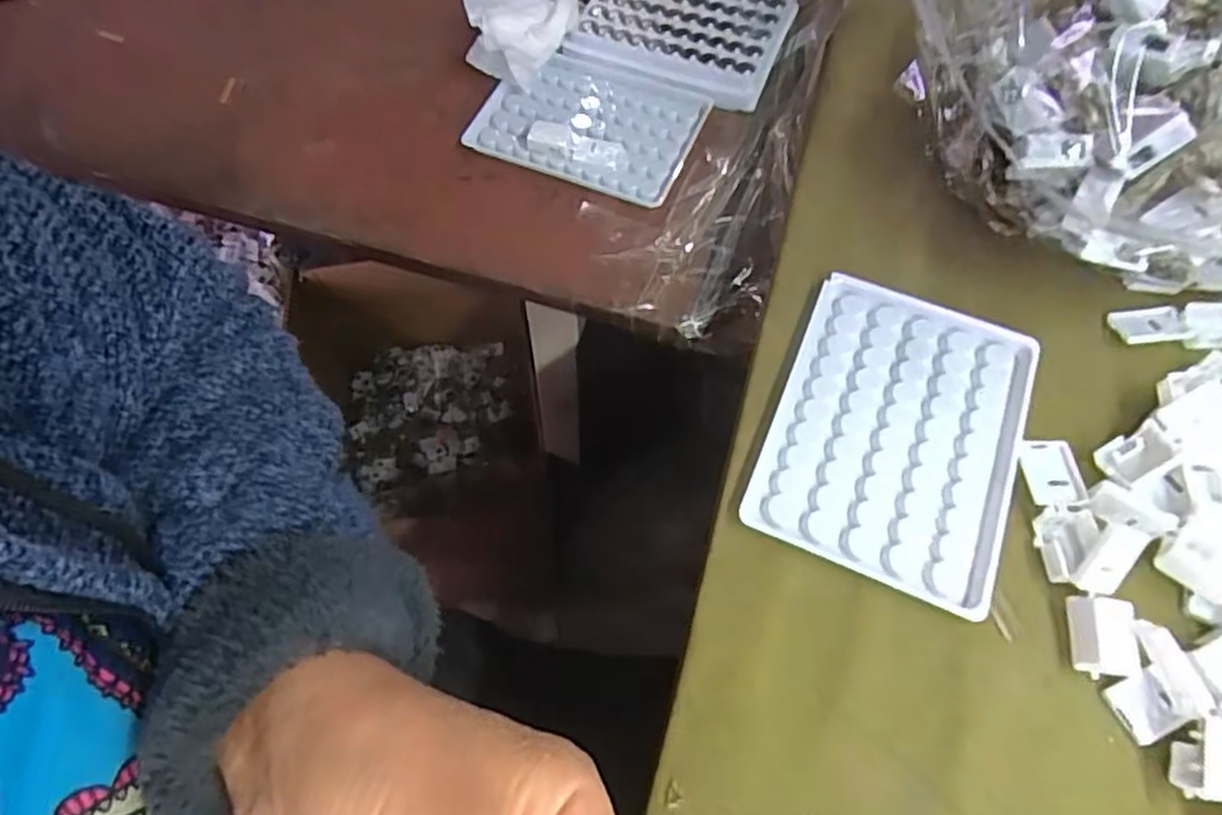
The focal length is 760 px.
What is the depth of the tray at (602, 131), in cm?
45.8
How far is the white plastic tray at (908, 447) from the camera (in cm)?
31.4
